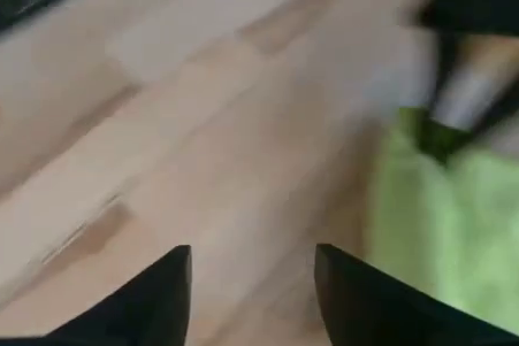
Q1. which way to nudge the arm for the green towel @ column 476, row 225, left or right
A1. right

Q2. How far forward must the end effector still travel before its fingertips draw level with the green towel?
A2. 8.0 centimetres

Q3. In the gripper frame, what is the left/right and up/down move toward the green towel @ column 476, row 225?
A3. right 12.3 centimetres, down 2.6 centimetres

